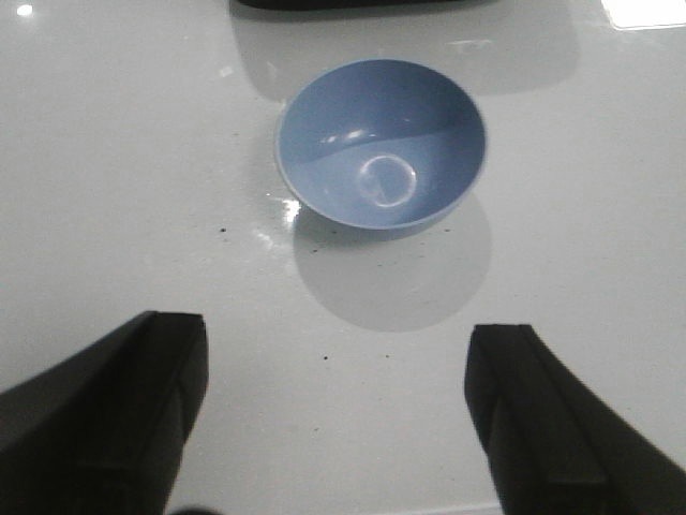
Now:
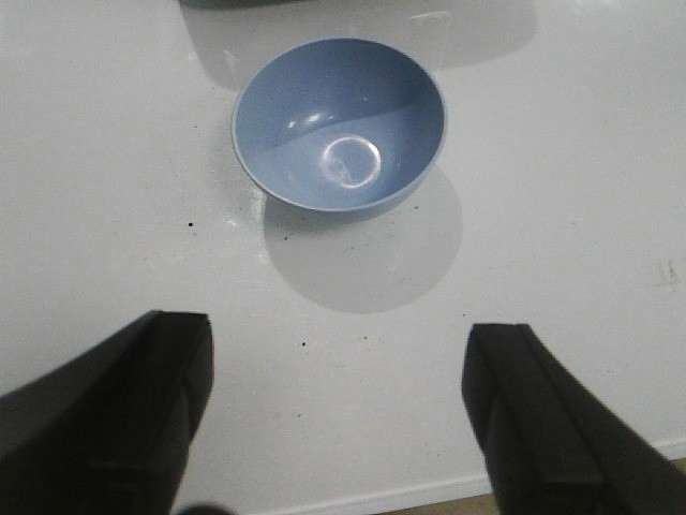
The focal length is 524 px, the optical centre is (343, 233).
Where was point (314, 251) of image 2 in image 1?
[342, 266]
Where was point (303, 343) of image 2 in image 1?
[325, 357]
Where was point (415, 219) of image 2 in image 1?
[446, 243]
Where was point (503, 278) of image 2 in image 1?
[532, 310]
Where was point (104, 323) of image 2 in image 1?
hidden
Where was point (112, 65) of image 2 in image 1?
[160, 69]
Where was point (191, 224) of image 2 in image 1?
[223, 230]
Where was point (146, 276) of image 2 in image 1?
[175, 276]
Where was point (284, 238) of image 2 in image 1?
[314, 251]
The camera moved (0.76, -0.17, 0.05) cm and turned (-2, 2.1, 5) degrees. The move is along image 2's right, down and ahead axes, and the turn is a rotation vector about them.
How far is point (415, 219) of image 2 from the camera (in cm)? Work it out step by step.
In image 1: (446, 243)
Lens distortion: small
With the camera's turn undone = (446, 243) rotated by (2, -2.1, -5) degrees = (426, 217)
Parallax in x = 426 − 415 = 11 px
Pixels from centre = 426 − 343 = 83 px
Depth = (focal length × move right − pixels from centre × move ahead) ÷ parallax = (524 × 0.76 − 83 × 0.05) ÷ 11 = (398.24 − 4.15) ÷ 11 = 394.09 ÷ 11 = 35.8 cm
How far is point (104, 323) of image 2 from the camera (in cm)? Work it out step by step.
In image 1: hidden, so can't triangulate
Depth by eye ≈ 33.4 cm
